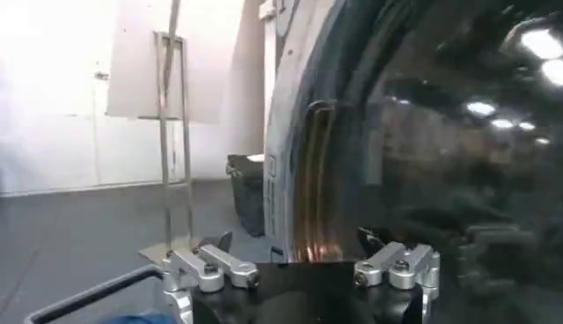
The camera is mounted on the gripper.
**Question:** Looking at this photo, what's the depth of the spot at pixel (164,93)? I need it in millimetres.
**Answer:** 1279 mm

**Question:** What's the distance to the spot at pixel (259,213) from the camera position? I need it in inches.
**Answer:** 71.2 in

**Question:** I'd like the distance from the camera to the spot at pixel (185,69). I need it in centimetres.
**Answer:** 132.4 cm

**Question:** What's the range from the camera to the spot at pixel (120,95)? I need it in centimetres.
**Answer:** 118.6 cm

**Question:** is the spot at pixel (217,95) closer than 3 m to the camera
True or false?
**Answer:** true

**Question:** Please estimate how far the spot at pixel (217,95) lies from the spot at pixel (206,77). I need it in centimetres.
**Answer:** 10.7 cm

